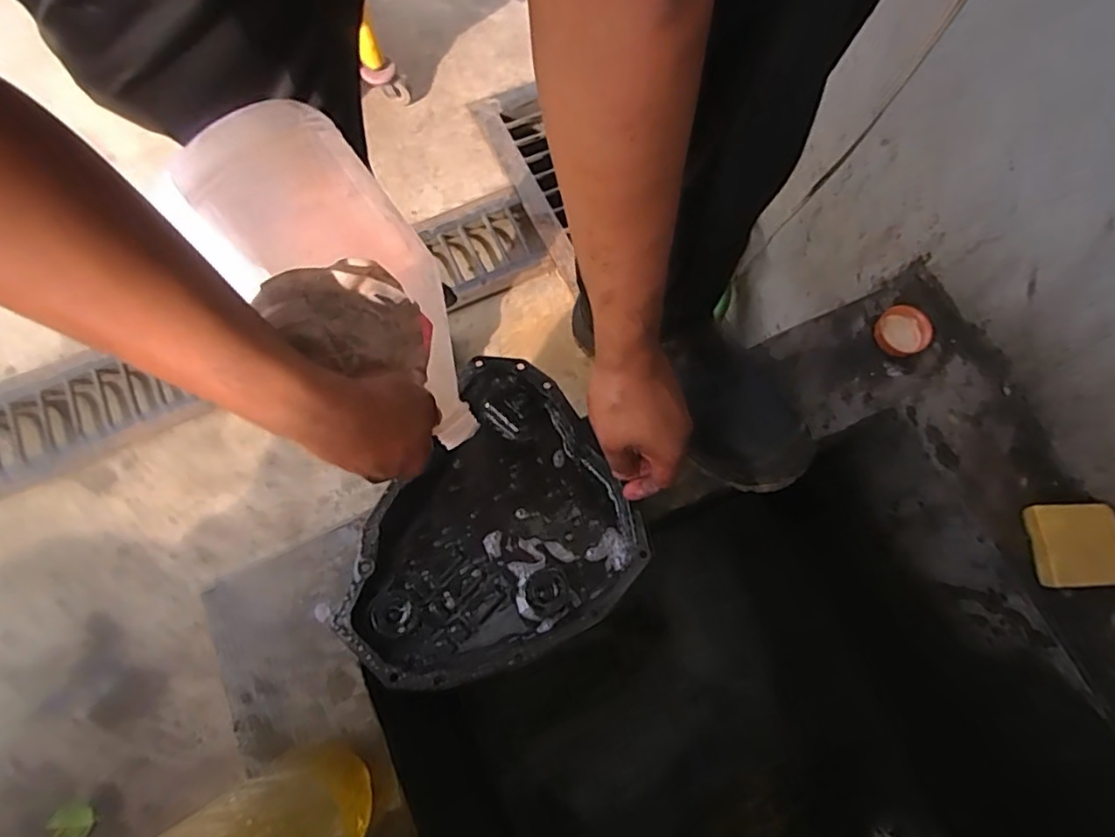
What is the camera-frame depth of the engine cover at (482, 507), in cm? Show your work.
Edges: (571, 404), (386, 686)
Real size parallel to the image plane ≈ 31.9 cm
Apparent size = √((571 - 386)² + (686 - 404)²) = 337 px
Focal length ≈ 610 px
Distance = focal length · real size / apparent size = 610 · 31.9 / 337 = 57.7 cm
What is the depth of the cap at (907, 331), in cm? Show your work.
Edges: (873, 331), (934, 331)
Real size parallel to the image plane ≈ 6.6 cm
Apparent size = 934 - 873 = 61 px
Distance = focal length · real size / apparent size = 610 · 6.6 / 61 = 66.0 cm
